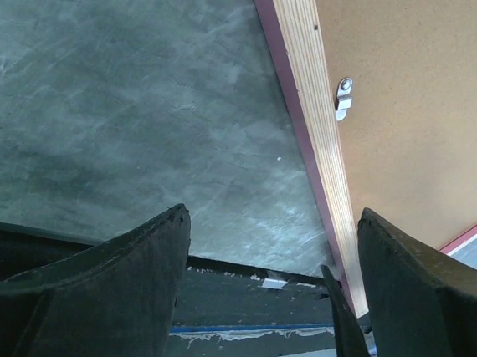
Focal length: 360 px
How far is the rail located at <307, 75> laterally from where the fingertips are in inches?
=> Right 0.5 in
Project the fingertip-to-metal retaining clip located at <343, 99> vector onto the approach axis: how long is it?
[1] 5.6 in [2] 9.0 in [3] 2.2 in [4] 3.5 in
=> [3] 2.2 in
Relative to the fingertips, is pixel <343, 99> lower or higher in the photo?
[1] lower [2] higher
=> [2] higher
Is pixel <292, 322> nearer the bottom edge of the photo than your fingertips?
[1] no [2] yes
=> [2] yes
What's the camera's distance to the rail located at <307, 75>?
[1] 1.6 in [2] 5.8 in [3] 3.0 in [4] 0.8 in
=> [2] 5.8 in
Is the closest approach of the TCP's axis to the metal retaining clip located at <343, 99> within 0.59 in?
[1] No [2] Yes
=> [1] No
